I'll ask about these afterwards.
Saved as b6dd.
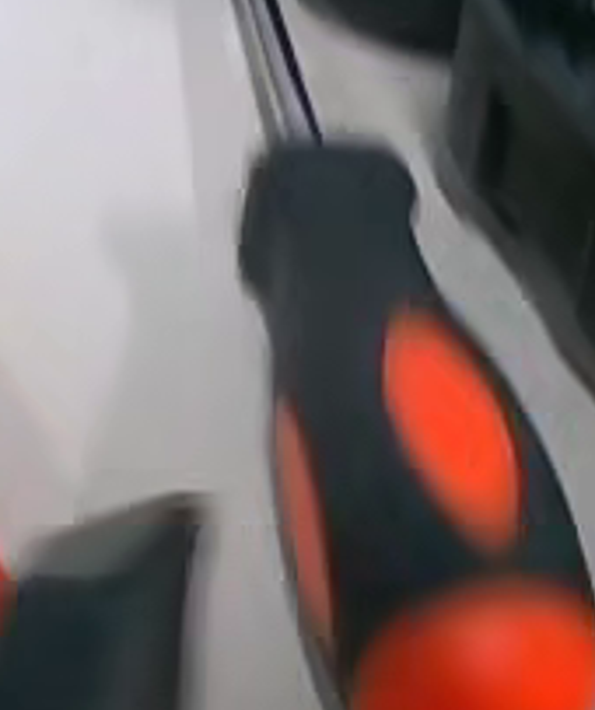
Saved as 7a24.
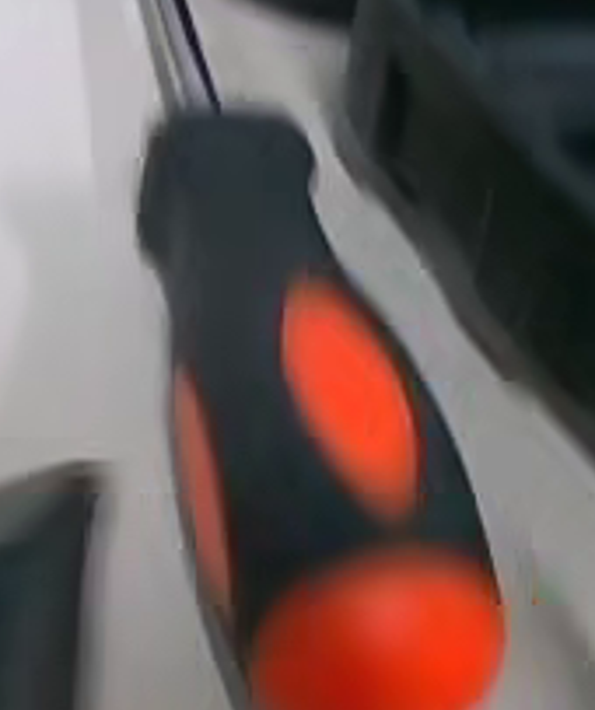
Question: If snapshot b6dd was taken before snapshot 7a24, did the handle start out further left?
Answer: no

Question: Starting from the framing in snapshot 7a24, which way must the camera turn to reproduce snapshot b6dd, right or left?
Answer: left

